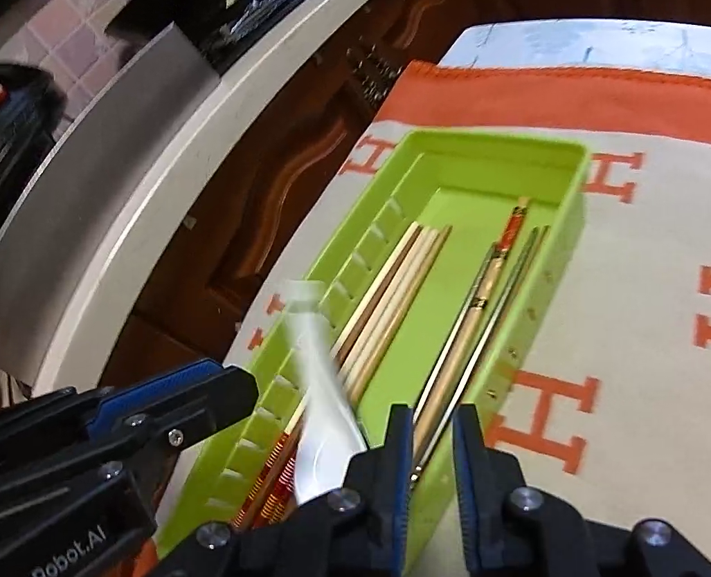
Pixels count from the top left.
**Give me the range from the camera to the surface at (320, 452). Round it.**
It's 18 cm away.

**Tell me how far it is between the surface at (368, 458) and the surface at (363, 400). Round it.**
Close to 12 cm.

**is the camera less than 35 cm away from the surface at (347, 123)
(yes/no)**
no

